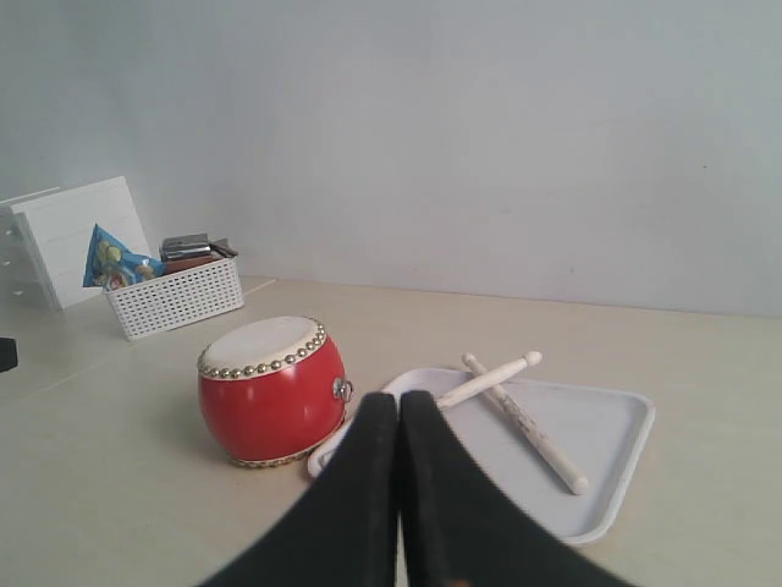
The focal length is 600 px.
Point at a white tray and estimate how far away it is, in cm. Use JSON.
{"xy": [610, 446], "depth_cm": 47.6}
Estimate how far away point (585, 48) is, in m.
0.620
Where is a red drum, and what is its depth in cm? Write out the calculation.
Location: (270, 389)
Edges: (202, 413), (344, 368)
Span in the image = sqrt((344 - 202)**2 + (413 - 368)**2) = 149 px
Real span ~ 13.4 cm
Depth = focal length * real span / span in the image = 600 * 13.4 / 149 = 54.0 cm
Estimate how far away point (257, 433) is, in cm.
52.9
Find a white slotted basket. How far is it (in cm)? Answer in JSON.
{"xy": [171, 297], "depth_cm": 97.3}
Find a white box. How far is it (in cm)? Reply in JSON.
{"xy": [61, 231], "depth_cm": 127.2}
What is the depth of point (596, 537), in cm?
38.8
